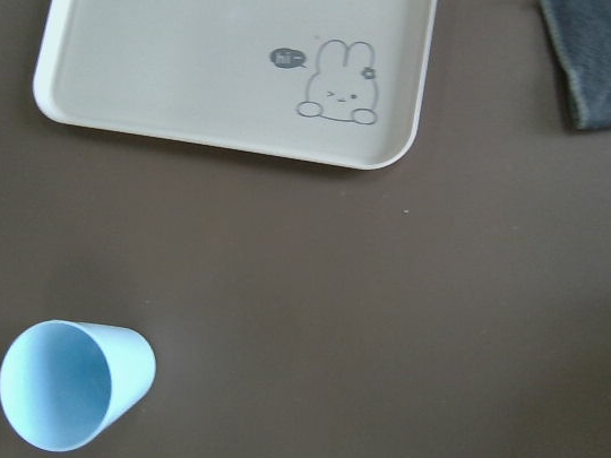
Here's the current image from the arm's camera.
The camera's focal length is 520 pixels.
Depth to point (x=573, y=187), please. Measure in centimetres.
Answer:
Looks like 36.3 cm.
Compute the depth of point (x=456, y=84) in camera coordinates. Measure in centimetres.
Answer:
Approximately 38.2 cm.
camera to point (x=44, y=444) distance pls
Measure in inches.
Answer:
Close to 12.1 in.
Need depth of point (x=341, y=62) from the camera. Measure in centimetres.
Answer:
It's about 39.4 cm away.
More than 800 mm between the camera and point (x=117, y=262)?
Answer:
no
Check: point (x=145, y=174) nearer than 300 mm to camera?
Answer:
no
